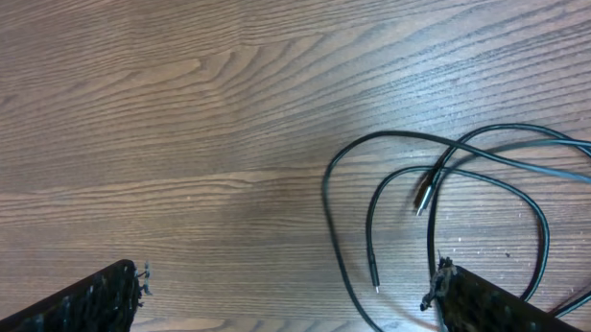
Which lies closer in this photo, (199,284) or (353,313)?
(353,313)

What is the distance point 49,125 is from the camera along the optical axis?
37.3 centimetres

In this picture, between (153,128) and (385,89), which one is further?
(153,128)

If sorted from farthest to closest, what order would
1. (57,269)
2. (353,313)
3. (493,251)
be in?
(57,269) > (353,313) > (493,251)

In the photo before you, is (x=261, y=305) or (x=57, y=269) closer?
(x=261, y=305)

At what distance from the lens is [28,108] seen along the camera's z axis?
0.38 metres

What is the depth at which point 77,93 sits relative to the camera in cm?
36.1

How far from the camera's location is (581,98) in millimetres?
255

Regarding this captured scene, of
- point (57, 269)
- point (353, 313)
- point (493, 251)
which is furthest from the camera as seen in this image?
point (57, 269)

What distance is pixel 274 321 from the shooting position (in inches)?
12.97

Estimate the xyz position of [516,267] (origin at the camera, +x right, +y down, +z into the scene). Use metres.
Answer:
(0.196, 0.090, 0.275)

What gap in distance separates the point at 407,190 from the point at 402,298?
0.346 feet

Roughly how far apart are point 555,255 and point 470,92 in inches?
6.25

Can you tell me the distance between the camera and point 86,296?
7.2 centimetres

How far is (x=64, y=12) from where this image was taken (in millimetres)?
356

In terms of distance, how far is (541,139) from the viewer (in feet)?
0.86

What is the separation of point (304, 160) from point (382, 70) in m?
0.11

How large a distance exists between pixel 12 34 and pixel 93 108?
145 mm

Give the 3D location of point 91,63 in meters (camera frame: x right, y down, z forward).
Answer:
(-0.234, -0.117, 0.353)

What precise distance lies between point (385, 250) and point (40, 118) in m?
0.43

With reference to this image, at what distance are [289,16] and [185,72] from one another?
4.81 inches

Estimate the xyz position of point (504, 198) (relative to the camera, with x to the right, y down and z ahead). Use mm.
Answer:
(183, 28, 273)

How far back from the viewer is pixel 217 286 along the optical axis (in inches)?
13.41
